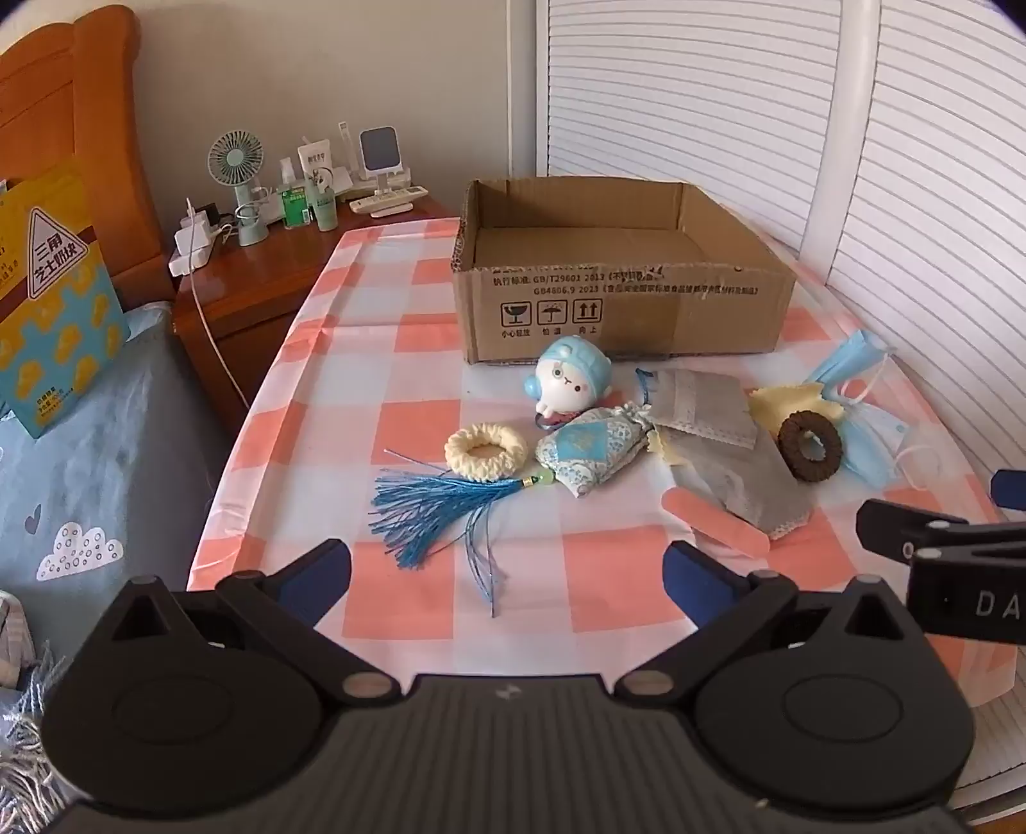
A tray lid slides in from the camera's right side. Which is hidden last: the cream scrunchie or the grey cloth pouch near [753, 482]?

the cream scrunchie

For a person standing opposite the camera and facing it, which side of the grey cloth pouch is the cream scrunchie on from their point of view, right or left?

right

